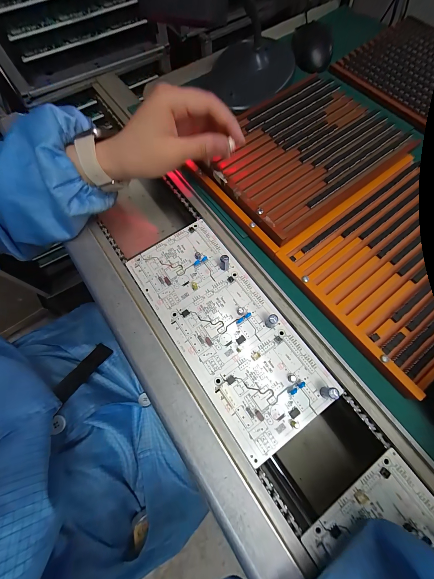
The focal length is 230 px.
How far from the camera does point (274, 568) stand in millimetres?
179

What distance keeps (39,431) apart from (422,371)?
33.3 cm

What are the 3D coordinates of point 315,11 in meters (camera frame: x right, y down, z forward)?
(0.180, -0.511, 0.431)

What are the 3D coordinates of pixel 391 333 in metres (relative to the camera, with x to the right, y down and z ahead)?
(0.168, 0.042, 0.226)

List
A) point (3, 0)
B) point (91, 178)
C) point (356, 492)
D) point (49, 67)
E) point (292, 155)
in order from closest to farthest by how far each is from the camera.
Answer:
1. point (356, 492)
2. point (91, 178)
3. point (292, 155)
4. point (3, 0)
5. point (49, 67)

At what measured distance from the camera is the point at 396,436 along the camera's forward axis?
0.213 m

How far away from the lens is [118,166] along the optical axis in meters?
0.232

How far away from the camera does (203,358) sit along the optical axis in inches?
9.65

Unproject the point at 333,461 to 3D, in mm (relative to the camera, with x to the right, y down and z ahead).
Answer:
(146, 214, 293)

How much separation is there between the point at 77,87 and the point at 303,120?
0.467m

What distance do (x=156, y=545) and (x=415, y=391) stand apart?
401 mm

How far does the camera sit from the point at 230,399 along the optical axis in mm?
228

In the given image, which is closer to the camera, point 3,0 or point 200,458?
point 200,458

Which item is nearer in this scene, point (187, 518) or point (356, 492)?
point (356, 492)

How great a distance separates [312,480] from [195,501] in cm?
18.6

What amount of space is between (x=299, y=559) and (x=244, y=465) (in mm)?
74

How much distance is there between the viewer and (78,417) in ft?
0.899

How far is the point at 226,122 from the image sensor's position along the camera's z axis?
21.0 cm

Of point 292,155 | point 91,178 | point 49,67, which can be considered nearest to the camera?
point 91,178

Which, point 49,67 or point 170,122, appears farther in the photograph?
point 49,67

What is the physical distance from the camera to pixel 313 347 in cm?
24.3

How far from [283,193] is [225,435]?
10.37 inches

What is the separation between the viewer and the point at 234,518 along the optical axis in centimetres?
19.0
